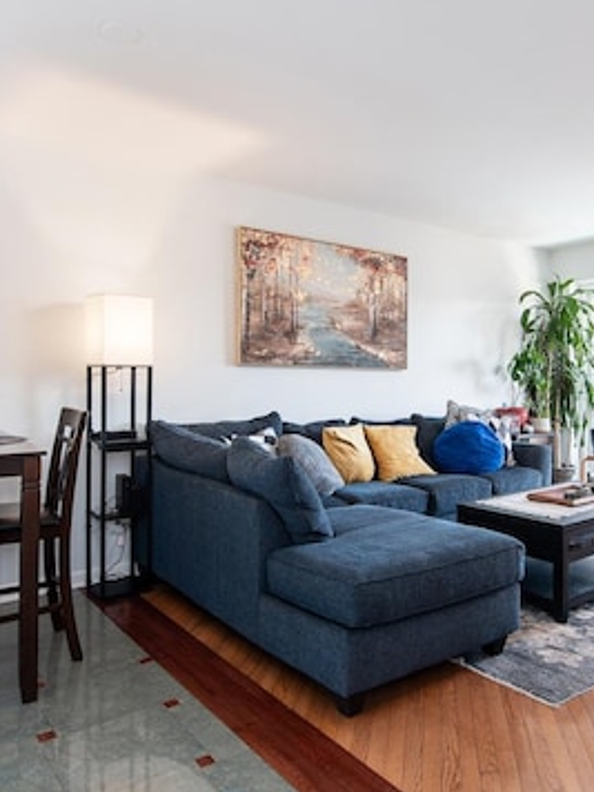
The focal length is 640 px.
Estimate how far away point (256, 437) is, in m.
3.892
